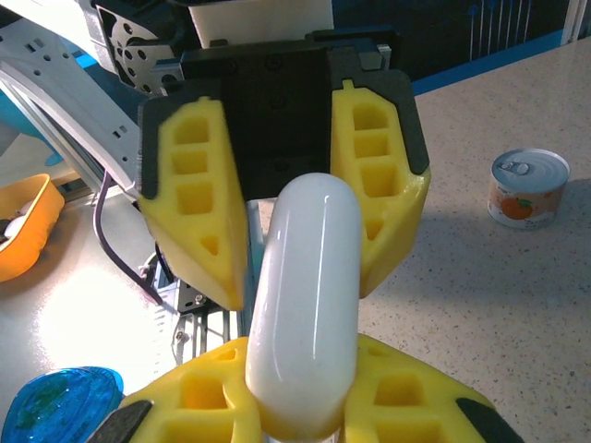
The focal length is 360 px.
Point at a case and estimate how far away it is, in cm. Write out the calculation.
Pixel: (309, 278)
Opposite edges: (255, 305), (357, 309)
Size in pixels = sqrt((357 - 255)^2 + (309 - 305)^2) = 102 px
Actual size ≈ 2.0 cm
Depth = focal length * actual size / size in pixels = 360 * 2.0 / 102 = 7.1 cm
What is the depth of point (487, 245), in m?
0.416
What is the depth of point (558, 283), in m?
0.363
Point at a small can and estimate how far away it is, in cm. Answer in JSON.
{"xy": [528, 189], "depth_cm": 37.9}
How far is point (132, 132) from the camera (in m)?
0.393
